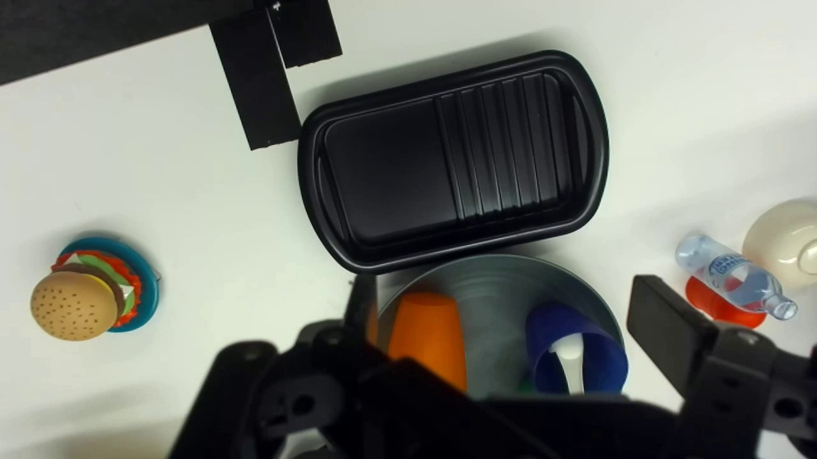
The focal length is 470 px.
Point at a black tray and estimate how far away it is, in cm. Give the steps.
Position in the image: (452, 161)
Edges: (304, 203), (606, 129)
Size in the image = √((606 − 304)² + (203 − 129)²) = 311 px
Real size ≈ 25.4 cm
Distance = focal length × real size ÷ size in the image = 470 × 25.4 ÷ 311 = 38.4 cm
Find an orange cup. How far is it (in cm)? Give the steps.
Position in the image: (426, 330)
Edges: (392, 328), (463, 345)
Size in the image = √((463 − 392)² + (345 − 328)²) = 73 px
Real size ≈ 6.4 cm
Distance = focal length × real size ÷ size in the image = 470 × 6.4 ÷ 73 = 41.2 cm
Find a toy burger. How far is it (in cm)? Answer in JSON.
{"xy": [94, 298], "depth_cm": 40.0}
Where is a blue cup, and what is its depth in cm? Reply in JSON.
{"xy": [554, 320], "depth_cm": 40.2}
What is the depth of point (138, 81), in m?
0.400
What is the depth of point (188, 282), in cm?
45.4
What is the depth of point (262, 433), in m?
0.093
